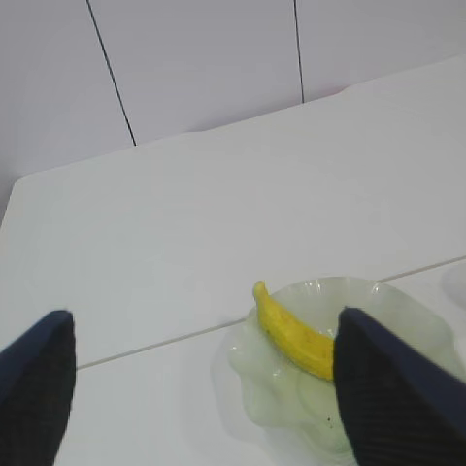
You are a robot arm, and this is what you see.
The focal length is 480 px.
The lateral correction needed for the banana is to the right.
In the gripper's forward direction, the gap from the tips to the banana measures 13.3 inches.
